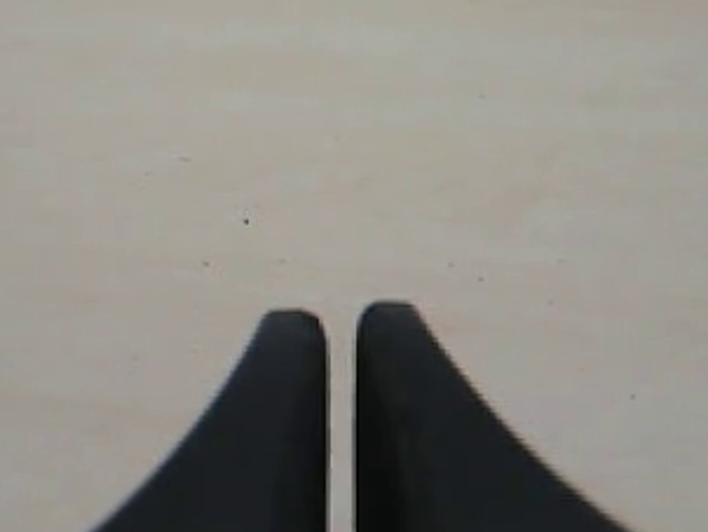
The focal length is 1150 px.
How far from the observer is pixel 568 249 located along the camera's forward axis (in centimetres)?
41.6

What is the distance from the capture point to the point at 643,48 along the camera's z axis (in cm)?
52.9

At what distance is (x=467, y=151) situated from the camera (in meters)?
0.456

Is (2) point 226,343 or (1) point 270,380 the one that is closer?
(1) point 270,380

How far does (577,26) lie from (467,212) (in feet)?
0.520

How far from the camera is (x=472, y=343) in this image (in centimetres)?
37.7

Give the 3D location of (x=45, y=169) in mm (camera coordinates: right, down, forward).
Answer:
(-115, -35, 425)

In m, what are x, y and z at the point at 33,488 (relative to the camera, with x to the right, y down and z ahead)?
(-0.087, 0.060, 0.321)

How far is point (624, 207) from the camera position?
1.434 feet

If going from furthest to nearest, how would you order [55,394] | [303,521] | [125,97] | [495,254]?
[125,97] → [495,254] → [55,394] → [303,521]

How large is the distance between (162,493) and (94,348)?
0.288m

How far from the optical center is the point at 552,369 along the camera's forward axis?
0.372 metres

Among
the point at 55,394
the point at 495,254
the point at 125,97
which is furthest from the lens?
the point at 125,97

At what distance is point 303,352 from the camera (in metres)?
0.105

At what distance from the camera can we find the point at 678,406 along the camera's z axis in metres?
0.365

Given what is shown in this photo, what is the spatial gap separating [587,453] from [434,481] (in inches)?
10.81

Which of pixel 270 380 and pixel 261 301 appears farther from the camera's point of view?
pixel 261 301

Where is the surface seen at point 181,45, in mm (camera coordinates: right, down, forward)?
(-76, -97, 499)

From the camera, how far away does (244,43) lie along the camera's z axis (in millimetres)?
505

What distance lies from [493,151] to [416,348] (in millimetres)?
358

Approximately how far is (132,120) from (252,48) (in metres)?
0.075

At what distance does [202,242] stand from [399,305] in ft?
0.238

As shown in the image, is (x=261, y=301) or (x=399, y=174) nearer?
(x=261, y=301)
